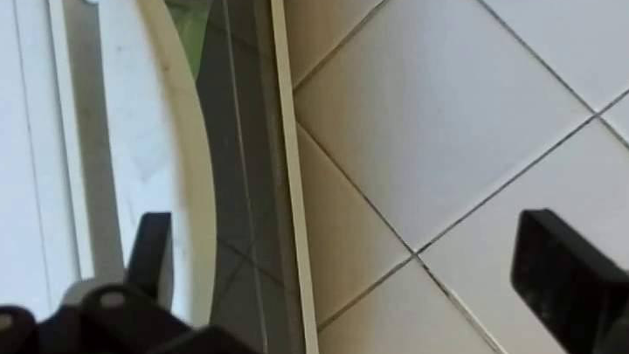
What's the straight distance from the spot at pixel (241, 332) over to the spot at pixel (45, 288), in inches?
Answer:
Roughly 4.8 in
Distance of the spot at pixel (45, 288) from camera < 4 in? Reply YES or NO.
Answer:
NO
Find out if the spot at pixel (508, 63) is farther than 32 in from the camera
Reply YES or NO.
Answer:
NO
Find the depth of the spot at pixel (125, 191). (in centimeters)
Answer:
Roughly 17.1 cm
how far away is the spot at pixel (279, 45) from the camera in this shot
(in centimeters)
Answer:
Roughly 33.2 cm
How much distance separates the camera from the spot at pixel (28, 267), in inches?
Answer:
Roughly 7.3 in
